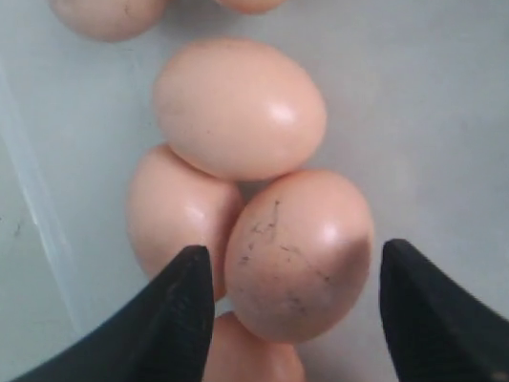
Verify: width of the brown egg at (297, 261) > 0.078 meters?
no
